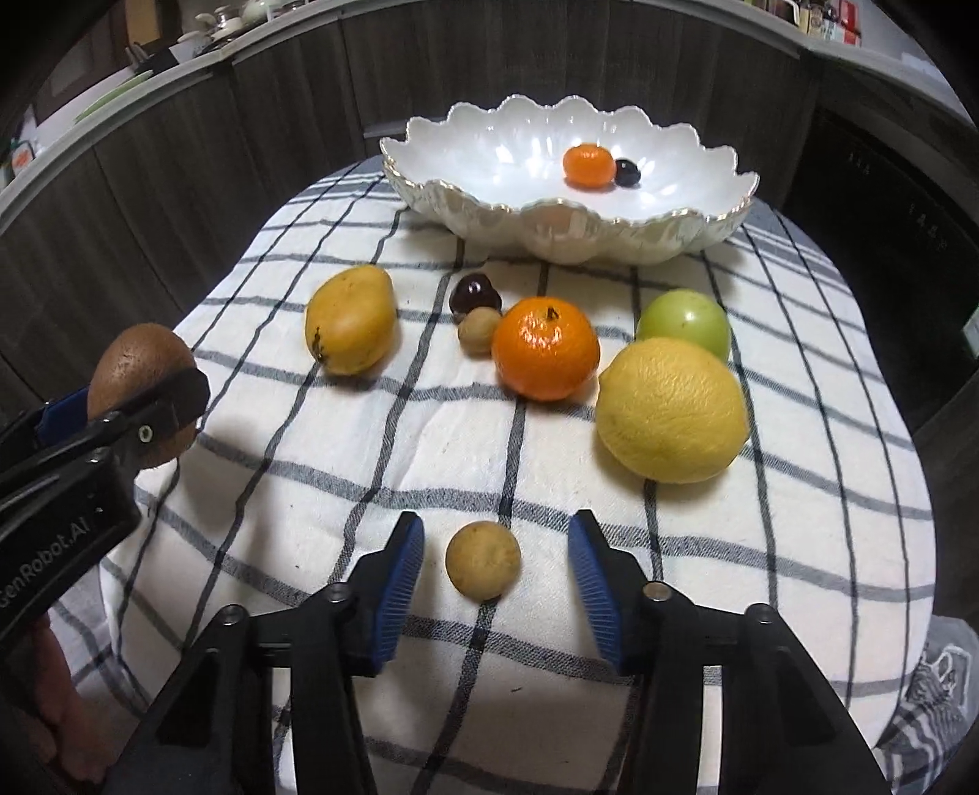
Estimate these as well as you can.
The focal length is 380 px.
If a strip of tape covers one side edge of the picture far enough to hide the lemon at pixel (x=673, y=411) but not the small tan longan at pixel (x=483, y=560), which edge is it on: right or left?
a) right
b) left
a) right
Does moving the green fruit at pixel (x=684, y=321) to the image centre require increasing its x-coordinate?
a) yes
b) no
b) no
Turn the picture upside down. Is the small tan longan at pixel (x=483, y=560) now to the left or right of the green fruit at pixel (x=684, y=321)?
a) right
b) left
a) right
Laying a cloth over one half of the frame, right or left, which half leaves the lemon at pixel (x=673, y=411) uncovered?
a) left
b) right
a) left
